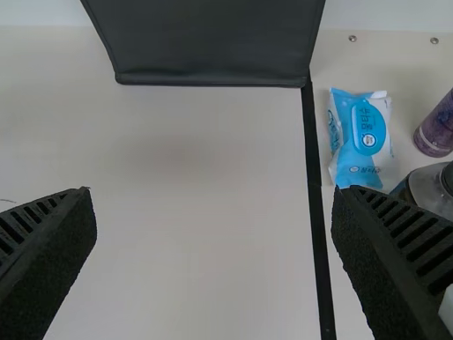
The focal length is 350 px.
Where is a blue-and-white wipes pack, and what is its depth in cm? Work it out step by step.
Position in the image: (358, 117)
Endpoints: (331, 139), (390, 138)
Size in the image = sqrt((390 - 331)^2 + (139 - 138)^2) = 59 px
True size: about 7.6 cm
Distance = focal length * true size / size in the image = 350 * 7.6 / 59 = 45.1 cm
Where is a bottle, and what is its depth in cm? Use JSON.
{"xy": [450, 189], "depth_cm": 30.4}
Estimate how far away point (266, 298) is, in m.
0.412
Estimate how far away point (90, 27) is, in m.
0.594
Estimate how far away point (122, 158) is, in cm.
48.8
